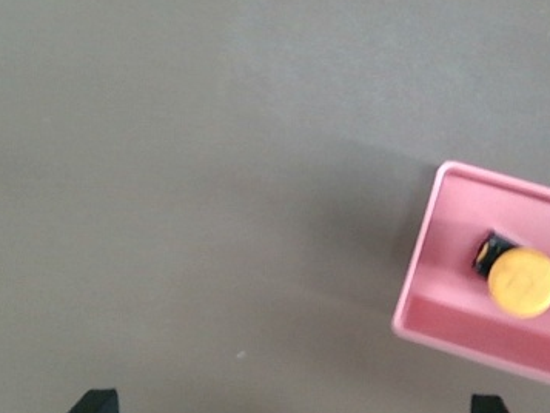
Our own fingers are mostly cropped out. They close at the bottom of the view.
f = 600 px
Right now, the yellow button @ [523, 281] is 20.2 cm from the gripper tips.
